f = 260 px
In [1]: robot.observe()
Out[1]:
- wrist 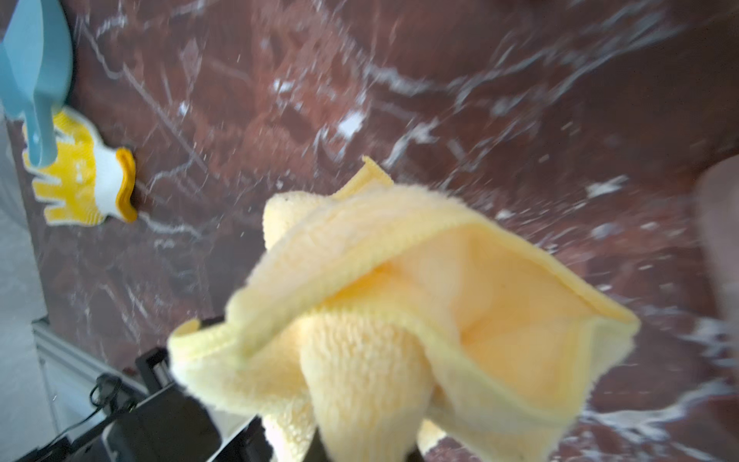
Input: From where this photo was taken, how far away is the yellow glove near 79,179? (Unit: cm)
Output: Around 32.0 cm.
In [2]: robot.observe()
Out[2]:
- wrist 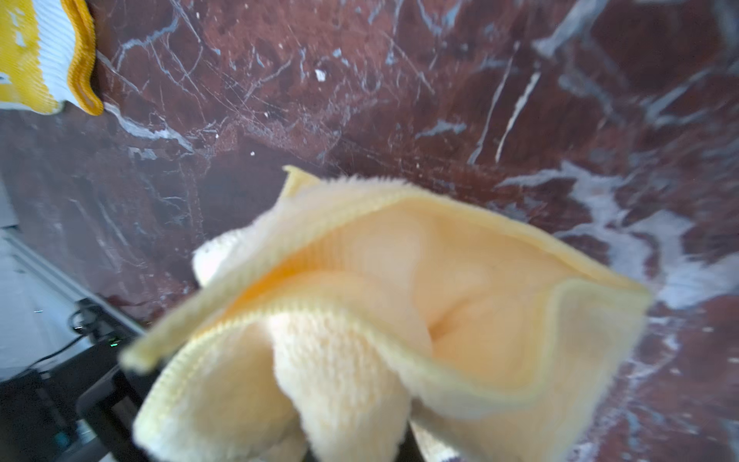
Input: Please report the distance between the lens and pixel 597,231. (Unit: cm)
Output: It's 10.6 cm away.
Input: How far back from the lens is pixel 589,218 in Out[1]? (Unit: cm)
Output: 15.0 cm.
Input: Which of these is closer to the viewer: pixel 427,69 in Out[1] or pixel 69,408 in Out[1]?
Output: I'd say pixel 427,69 in Out[1].
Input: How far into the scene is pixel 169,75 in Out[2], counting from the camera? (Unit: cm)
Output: Somewhere near 17.4 cm.
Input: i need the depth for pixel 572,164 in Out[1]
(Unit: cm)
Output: Close to 14.8 cm.
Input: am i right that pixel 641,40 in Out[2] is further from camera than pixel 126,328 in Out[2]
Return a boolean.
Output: False
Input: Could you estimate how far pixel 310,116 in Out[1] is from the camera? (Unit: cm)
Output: Roughly 20.1 cm.
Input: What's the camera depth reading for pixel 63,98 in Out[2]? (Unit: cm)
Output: I'd say 21.8 cm.
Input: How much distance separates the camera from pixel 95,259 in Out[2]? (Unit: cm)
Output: That's 31.1 cm.
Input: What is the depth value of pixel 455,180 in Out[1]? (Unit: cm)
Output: That's 17.2 cm.
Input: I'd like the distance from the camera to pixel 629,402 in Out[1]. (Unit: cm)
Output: It's roughly 15.9 cm from the lens.
